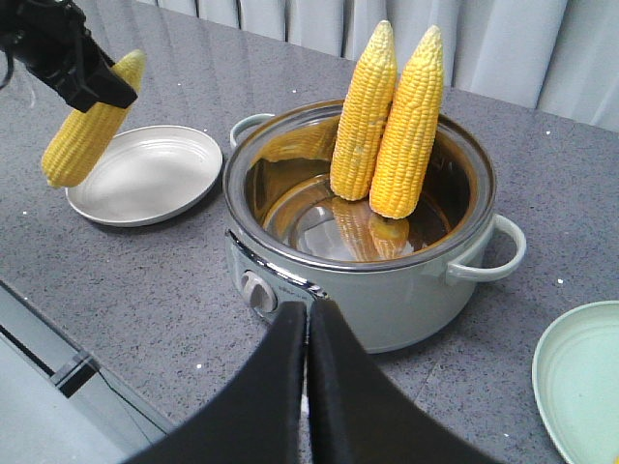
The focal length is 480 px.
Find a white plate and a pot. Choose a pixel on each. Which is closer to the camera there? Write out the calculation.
White plate: pixel (156, 171), depth ≈ 65.2 cm
Pot: pixel (400, 275), depth ≈ 34.6 cm
Compare the depths: 34.6 < 65.2
Closer: pot
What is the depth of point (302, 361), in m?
0.089
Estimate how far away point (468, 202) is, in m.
0.411
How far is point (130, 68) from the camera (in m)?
0.503
